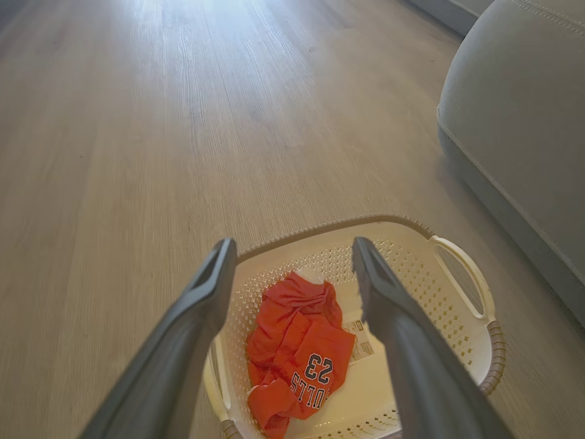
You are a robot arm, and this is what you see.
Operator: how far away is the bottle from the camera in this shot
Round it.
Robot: I don't see any bottle in this image.
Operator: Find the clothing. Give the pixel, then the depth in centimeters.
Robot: (296, 350), 40 cm
